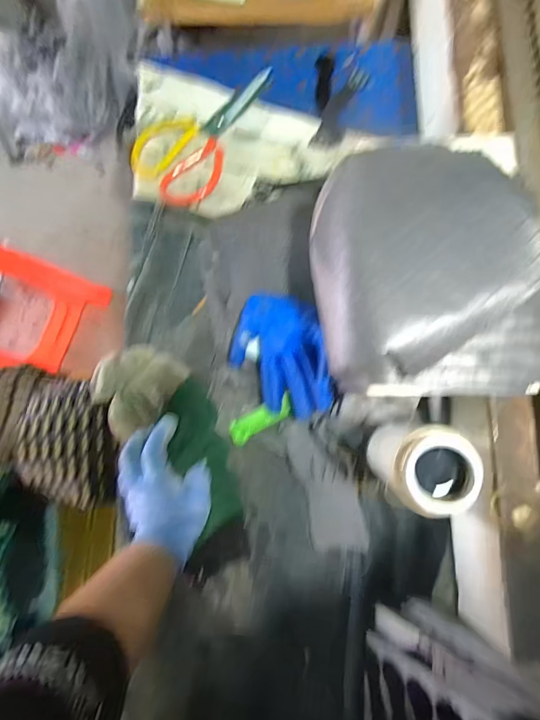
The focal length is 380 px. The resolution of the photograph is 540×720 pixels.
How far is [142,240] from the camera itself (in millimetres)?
503

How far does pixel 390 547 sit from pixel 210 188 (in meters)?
0.51

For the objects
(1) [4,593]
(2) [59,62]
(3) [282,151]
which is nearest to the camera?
(3) [282,151]

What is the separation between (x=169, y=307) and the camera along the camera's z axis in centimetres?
49.3

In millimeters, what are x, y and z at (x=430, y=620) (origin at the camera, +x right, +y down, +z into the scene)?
(166, 268, 383)

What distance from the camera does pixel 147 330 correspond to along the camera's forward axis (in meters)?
0.49

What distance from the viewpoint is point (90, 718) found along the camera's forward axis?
0.807ft

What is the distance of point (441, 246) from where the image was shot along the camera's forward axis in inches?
12.26

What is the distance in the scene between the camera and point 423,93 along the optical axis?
499 mm

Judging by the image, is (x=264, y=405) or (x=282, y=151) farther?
(x=282, y=151)

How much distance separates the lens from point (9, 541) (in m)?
0.60

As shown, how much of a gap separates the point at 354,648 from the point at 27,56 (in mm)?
1667

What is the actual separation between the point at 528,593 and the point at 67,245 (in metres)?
1.54

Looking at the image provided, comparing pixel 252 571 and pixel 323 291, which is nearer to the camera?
pixel 323 291

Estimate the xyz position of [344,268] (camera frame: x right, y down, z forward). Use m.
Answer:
(0.068, -0.083, 0.339)

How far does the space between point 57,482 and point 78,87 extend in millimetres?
1165

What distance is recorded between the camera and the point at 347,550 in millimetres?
428

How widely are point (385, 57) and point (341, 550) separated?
2.171 feet

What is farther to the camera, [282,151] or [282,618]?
[282,151]

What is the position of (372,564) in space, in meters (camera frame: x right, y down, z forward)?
(0.116, 0.228, 0.418)

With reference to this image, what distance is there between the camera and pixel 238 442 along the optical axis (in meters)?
0.46

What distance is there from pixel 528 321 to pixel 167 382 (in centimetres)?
35.7

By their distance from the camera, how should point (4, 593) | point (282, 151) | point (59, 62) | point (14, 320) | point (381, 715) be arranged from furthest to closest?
1. point (14, 320)
2. point (59, 62)
3. point (4, 593)
4. point (282, 151)
5. point (381, 715)
